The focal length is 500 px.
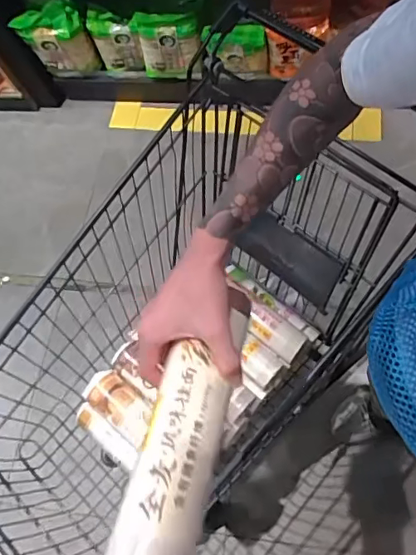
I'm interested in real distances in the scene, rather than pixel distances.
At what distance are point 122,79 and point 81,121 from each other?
25.6 cm

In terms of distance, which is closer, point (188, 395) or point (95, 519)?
point (188, 395)

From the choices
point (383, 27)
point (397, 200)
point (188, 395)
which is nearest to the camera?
point (383, 27)

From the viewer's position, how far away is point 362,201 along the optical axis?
733 millimetres

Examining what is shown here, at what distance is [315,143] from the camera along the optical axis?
1.465 ft

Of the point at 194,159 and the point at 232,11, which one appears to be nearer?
the point at 232,11

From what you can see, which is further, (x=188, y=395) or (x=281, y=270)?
(x=281, y=270)

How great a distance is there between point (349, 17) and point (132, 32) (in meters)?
0.665

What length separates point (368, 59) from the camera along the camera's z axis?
29.7 cm

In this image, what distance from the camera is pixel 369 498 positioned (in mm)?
1342

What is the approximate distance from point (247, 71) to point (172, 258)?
0.835 meters

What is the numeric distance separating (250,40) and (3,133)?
38.43 inches

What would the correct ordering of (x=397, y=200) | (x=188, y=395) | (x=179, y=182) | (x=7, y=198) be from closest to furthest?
(x=188, y=395)
(x=397, y=200)
(x=179, y=182)
(x=7, y=198)

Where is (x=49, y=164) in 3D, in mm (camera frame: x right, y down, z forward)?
(-571, -423, 1863)

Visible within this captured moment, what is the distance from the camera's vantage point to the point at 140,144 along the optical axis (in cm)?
183.7

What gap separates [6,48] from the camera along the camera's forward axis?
158.7cm

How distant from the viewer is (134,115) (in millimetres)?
1805

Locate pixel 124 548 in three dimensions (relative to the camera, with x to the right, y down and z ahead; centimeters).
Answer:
(-5.6, 18.8, 40.3)

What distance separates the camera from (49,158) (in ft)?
6.111

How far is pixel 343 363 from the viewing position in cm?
106.6

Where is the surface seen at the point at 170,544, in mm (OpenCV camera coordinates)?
(-24, 188, 404)

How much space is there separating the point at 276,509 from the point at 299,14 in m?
1.357

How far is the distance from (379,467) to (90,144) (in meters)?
1.408
